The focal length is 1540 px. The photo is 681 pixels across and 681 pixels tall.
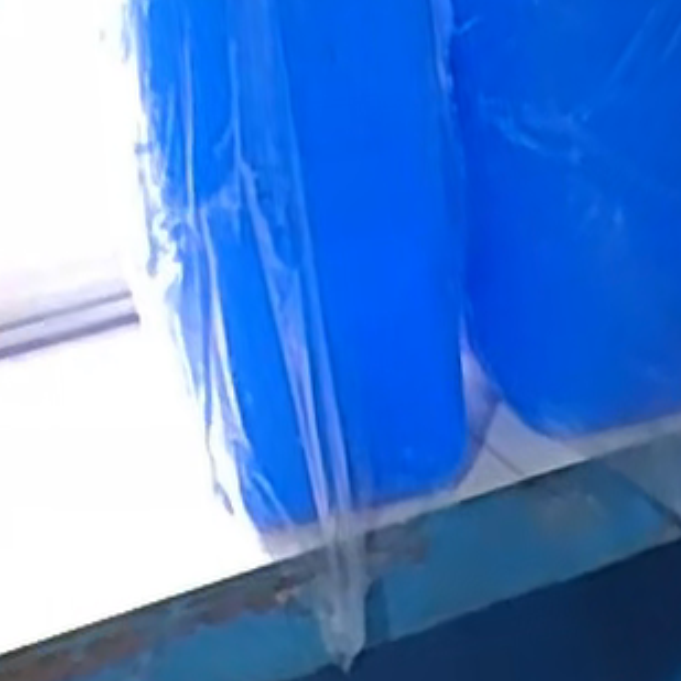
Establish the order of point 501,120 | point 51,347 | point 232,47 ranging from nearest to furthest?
point 232,47 → point 501,120 → point 51,347

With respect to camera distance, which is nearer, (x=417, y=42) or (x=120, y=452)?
(x=417, y=42)

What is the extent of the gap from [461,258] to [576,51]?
0.577 ft

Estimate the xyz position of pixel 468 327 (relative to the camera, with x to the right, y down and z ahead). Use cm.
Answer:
(8.7, -0.9, 105.8)

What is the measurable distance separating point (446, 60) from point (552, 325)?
209mm

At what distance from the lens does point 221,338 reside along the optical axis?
89.5 centimetres

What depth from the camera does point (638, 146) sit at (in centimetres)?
92.4

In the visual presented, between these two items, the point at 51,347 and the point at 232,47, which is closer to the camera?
the point at 232,47

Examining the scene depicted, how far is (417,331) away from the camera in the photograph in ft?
3.512

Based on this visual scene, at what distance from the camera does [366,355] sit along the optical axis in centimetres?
106.1

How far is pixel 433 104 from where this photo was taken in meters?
0.940

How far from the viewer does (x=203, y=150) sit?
87.7cm

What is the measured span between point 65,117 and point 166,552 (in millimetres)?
385

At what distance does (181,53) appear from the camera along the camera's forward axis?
854 mm

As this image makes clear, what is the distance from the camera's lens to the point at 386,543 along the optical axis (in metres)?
0.962

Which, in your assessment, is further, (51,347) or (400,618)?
(51,347)

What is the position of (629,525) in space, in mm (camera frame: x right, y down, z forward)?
(189, 122, 1015)

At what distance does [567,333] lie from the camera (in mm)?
1036

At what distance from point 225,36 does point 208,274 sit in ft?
0.449

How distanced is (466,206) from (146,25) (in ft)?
0.816

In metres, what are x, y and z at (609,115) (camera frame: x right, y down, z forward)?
(0.159, -0.133, 0.918)

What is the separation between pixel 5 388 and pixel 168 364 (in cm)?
13.5

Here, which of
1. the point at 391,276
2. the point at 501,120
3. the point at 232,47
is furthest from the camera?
the point at 391,276
